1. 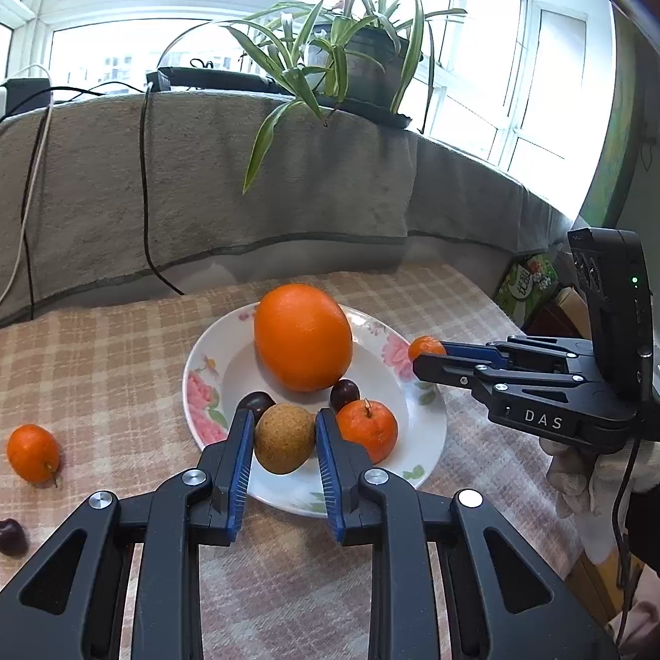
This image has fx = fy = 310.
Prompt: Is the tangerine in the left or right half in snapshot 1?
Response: left

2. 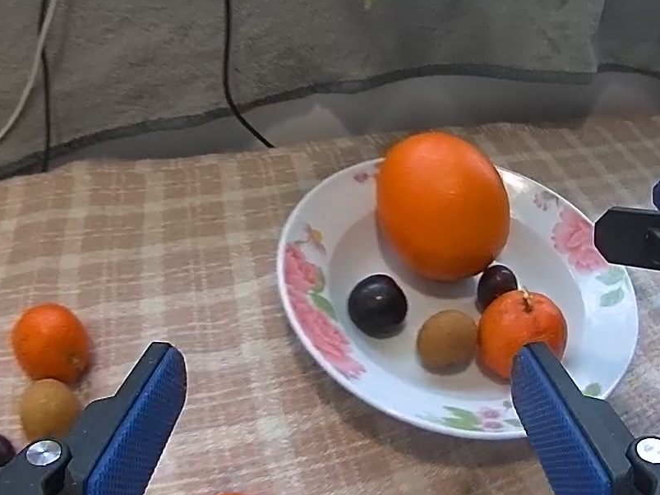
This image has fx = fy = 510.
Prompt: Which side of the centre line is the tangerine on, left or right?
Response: right

